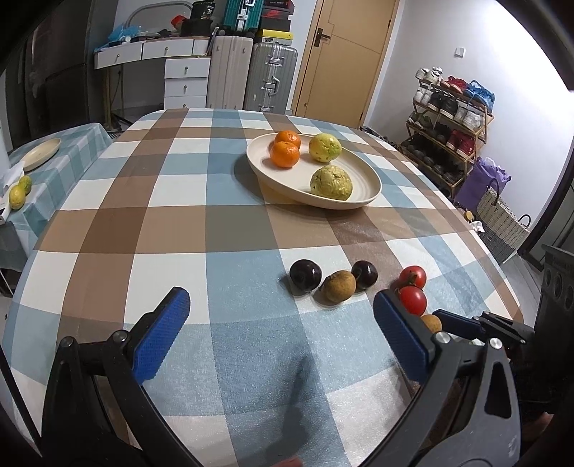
If you stood beside the camera facing the same way as the lens, which side is the shoe rack at pixel <425, 83> on, left or right?
Right
In an upside-down mirrored copy of this picture, flipped only top to bottom, which half holds the part of the shoe rack at pixel <425, 83>: right or left?
Right
